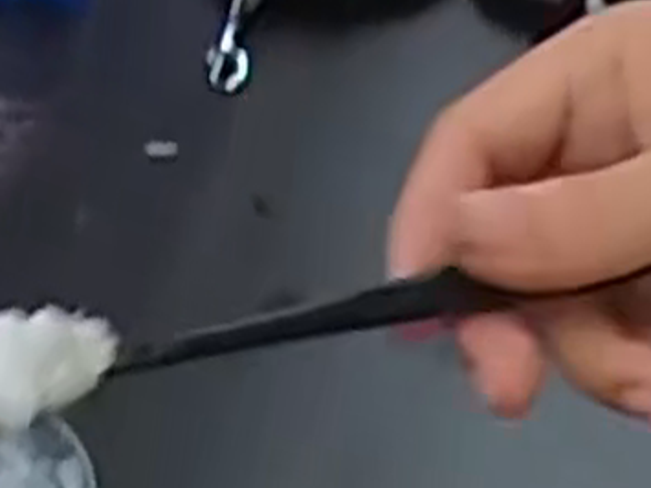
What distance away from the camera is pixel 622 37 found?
32.2cm

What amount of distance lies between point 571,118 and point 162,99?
334mm

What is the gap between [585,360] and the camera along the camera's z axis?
31.2cm

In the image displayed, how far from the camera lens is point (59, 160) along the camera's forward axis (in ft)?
1.999

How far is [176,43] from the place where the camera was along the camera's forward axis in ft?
2.170

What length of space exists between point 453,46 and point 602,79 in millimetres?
357

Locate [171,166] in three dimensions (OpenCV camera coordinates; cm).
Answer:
(-6.4, -3.3, 61.4)

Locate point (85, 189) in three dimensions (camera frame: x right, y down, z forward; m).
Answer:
(-0.096, -0.022, 0.593)

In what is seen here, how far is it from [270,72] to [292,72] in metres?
0.010

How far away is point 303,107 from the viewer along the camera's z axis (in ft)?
2.106

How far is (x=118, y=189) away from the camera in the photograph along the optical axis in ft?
1.960

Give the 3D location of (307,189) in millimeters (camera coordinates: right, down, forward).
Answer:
(-7, -22, 605)

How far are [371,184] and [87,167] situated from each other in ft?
0.384

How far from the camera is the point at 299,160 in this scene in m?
0.616

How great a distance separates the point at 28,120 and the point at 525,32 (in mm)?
230

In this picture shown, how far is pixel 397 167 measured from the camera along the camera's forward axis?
62.4 centimetres

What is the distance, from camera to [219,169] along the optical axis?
614mm
